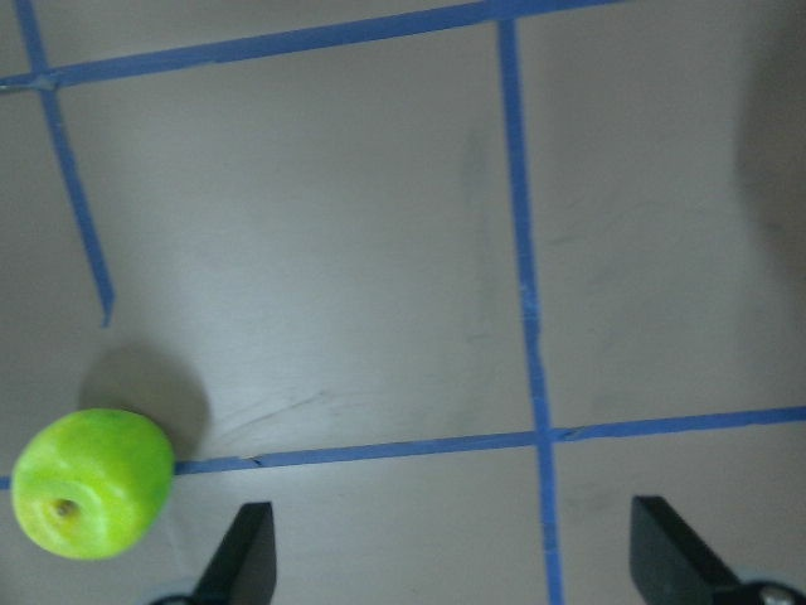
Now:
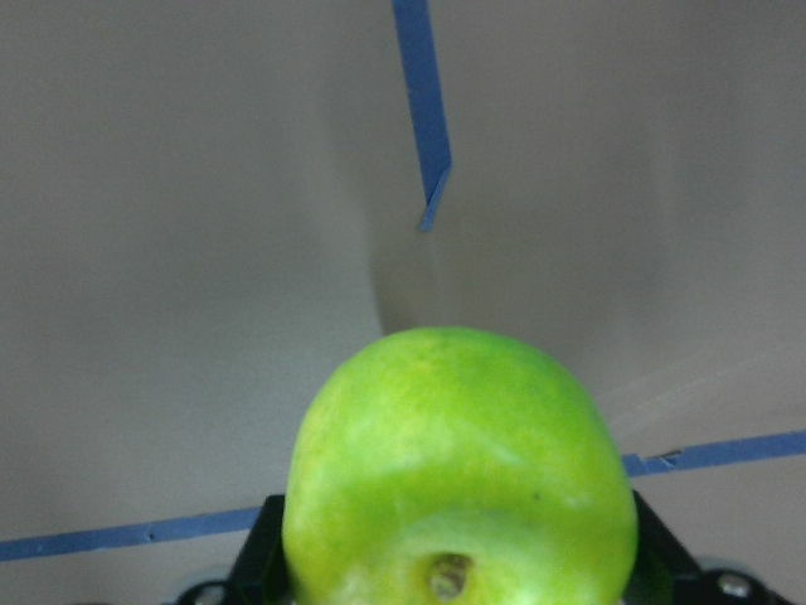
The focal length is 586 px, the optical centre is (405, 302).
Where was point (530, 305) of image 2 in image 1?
[164, 370]
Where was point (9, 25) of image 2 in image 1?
out of view
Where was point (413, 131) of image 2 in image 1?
[92, 279]
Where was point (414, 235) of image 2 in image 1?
[99, 330]
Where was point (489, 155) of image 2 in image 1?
[132, 293]
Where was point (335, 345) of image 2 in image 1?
[63, 385]
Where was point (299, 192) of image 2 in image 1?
[37, 304]
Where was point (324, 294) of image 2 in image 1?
[55, 357]
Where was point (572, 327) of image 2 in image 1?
[188, 383]
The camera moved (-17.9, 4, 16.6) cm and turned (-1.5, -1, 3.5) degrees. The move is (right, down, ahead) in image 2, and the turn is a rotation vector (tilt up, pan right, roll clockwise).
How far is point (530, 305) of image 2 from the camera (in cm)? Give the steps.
Match in image 1: (164, 370)
Lens distortion: small
With the camera's turn undone = (164, 370) rotated by (1.5, 1, -3.5) degrees = (181, 368)
Disparity in x = 181 - 530 = -349 px
Pixels from centre = 181 - 405 = -224 px
Depth = (focal length · move right - pixels from centre · move ahead) / disparity = (586 · (-17.9) - (-224) · 16.6) / (-349) = (-10489.4 - (-3718.4)) / (-349) = -6771 / (-349) = 19.4 cm
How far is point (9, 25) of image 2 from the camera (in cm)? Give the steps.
Match in image 1: out of view, so can't triangulate
Estimated depth ≈ 17.1 cm
